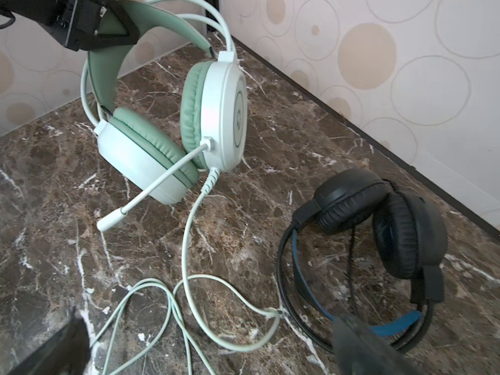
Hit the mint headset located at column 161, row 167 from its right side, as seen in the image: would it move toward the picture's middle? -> no
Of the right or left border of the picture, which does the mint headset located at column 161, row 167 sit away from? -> right
